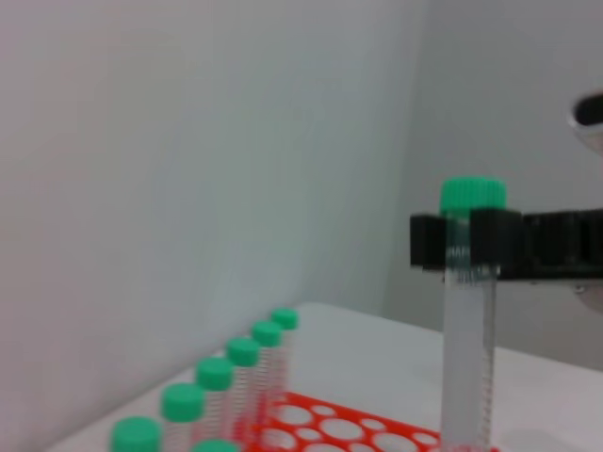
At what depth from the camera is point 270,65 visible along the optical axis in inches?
24.65

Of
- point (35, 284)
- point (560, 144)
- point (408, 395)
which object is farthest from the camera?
point (560, 144)

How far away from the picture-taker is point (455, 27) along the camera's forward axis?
103.2cm

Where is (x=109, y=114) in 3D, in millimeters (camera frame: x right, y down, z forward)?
(-141, -87, 440)

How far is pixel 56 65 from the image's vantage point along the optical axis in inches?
15.41

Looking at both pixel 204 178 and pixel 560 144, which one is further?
pixel 560 144

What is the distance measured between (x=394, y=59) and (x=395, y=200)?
0.27 metres

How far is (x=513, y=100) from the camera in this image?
3.275 ft

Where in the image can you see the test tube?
[466, 330]

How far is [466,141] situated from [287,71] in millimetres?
497

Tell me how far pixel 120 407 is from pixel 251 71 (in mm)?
350

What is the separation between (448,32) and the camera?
3.407ft

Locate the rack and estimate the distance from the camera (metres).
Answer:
(330, 425), 0.432 metres

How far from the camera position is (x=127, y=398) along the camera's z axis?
0.52 m

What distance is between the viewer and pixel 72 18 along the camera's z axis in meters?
0.40

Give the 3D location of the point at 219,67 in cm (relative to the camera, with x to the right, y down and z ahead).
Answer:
(-7.2, -15.3, 54.8)

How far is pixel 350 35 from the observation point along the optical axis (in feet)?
2.60

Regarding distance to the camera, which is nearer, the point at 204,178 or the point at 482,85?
the point at 204,178

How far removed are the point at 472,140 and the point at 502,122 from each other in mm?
58
